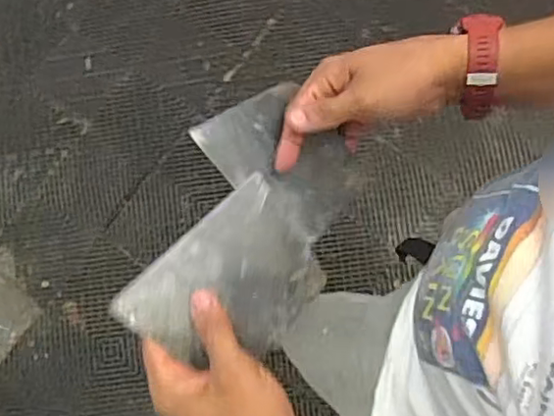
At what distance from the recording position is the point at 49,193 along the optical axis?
5.106ft

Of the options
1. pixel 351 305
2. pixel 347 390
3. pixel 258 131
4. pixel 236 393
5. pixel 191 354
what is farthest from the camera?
pixel 351 305

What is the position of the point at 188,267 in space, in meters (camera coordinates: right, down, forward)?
(-0.062, 0.042, 0.437)

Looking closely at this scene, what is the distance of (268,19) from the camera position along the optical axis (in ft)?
5.160

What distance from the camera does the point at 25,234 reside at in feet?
5.041

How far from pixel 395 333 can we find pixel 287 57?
1102 millimetres

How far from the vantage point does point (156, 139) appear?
5.136 ft

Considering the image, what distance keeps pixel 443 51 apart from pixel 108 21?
4.341ft

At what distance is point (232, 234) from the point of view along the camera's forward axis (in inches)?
18.09

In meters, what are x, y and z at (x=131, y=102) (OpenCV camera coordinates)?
(-0.367, -0.267, 1.569)

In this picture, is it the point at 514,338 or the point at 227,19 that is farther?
the point at 227,19

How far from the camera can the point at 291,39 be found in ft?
5.218

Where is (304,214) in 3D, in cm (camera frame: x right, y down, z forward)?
(2.4, 0.6, 54.9)

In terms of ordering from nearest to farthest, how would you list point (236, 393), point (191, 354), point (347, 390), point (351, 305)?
point (236, 393) < point (191, 354) < point (347, 390) < point (351, 305)

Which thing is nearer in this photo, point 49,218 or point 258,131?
point 258,131

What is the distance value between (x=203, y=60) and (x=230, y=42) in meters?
0.084

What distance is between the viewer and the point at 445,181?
1487 mm

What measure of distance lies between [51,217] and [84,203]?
8.8 centimetres

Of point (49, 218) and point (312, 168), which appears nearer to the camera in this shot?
point (312, 168)

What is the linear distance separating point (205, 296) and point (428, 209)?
1144 millimetres

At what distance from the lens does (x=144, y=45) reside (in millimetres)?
1573

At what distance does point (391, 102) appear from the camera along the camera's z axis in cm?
47.1

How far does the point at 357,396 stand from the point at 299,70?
1.088 m
